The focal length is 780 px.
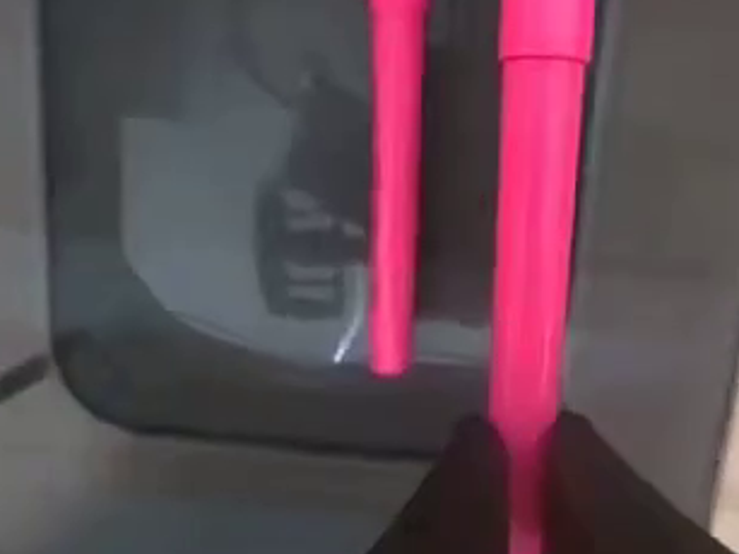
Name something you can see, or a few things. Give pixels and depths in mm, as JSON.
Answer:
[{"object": "held marker", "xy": [540, 169], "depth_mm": 119}]

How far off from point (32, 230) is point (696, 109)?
152 mm

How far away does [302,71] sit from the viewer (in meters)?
0.173

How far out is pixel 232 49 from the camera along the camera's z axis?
17.4 centimetres

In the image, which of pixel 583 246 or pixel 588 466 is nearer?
pixel 588 466

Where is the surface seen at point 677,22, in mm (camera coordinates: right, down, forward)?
(65, -53, 162)

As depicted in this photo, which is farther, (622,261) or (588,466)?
(622,261)

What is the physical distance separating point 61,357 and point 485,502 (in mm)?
144

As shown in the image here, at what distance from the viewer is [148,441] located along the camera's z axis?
196mm

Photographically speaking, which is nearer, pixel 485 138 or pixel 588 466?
pixel 588 466

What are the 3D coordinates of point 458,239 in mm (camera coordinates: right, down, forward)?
(20, -8, 176)

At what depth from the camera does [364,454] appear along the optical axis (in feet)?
0.621

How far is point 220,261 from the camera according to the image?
184 mm

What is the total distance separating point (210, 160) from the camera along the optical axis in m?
0.180

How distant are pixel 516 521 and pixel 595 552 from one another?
2.4 centimetres

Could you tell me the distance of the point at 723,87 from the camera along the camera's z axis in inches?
6.41

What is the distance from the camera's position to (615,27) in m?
0.164
